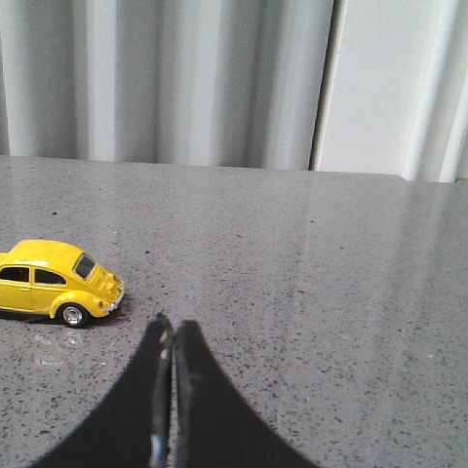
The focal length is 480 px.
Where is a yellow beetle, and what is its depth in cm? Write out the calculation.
Position in the image: (49, 278)
Edge pixels: (31, 312), (39, 240)
Apparent size = √((39 - 31)² + (312 - 240)²) = 72 px
Physical size ≈ 4.5 cm
Depth = focal length · physical size / apparent size = 480 · 4.5 / 72 = 30.0 cm
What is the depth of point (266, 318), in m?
0.307
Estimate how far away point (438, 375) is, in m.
0.262
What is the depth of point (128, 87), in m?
0.636
